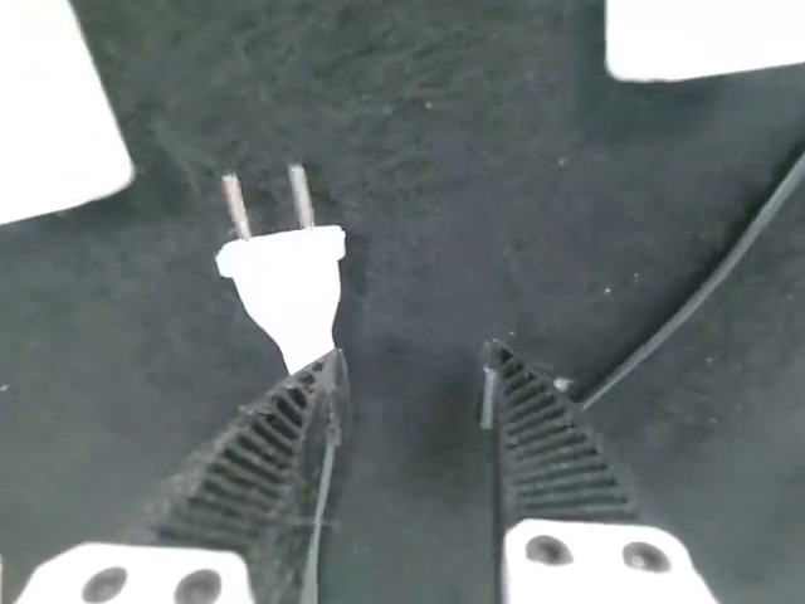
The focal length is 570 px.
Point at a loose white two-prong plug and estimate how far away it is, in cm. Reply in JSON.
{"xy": [287, 283], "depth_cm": 12.3}
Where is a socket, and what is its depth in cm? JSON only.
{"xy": [50, 113], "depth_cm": 9.8}
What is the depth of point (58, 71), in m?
0.098
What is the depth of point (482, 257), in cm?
12.7
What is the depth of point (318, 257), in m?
0.122
